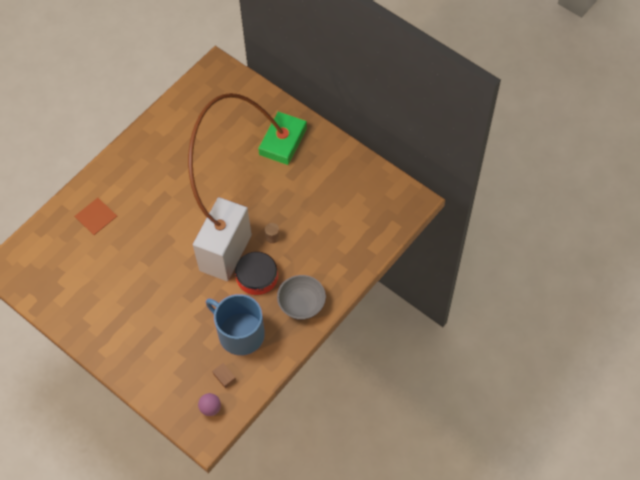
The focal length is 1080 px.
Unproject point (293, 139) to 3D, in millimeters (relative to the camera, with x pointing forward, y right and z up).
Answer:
(2301, -56, 214)

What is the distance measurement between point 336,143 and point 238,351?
0.526 meters

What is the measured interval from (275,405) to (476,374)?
0.558 m

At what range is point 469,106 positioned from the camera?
7.011 feet

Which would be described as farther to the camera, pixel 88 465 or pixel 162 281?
pixel 88 465

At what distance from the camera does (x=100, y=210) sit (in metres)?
2.259

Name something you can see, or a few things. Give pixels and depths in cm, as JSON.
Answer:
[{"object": "bowl", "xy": [301, 296], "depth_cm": 215.8}, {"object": "tile", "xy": [95, 216], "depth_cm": 225.2}]

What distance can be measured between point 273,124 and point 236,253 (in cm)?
30.2

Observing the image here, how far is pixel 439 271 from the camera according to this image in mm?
2786

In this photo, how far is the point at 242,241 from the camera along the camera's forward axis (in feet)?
7.148

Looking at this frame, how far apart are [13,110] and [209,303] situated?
161.5cm

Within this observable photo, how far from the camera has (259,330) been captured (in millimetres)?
2057

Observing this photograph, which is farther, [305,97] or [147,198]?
[305,97]

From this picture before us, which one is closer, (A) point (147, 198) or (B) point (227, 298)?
(B) point (227, 298)

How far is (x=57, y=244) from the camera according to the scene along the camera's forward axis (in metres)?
2.226

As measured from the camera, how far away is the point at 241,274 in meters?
2.148

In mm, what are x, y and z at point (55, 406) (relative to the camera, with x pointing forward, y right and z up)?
(2949, -722, -454)

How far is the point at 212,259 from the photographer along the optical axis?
211.3 centimetres
